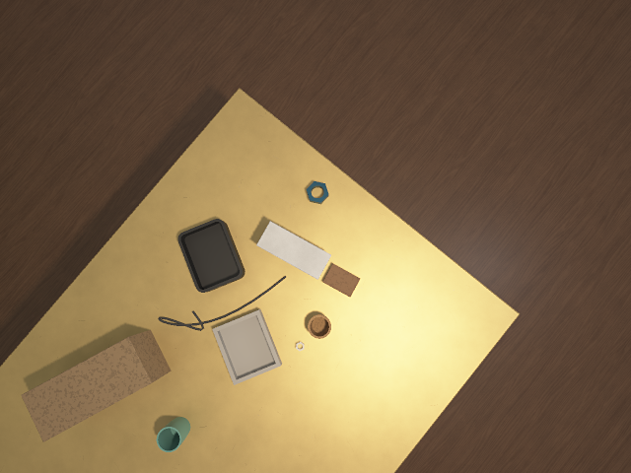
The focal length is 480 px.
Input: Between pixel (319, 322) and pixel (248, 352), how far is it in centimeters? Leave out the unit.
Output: 12.2
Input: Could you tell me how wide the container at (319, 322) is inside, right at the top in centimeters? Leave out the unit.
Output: 2.9
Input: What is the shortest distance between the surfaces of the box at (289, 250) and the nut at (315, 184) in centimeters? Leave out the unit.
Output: 6.2
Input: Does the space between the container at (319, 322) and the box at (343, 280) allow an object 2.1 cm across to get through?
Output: Yes
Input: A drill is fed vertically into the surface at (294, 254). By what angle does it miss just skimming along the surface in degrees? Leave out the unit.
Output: 90
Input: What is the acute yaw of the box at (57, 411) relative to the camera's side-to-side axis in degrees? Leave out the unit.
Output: 29
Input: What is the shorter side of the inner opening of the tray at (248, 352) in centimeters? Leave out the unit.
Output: 6.6
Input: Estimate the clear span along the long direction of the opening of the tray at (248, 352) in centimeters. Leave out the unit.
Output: 8.0
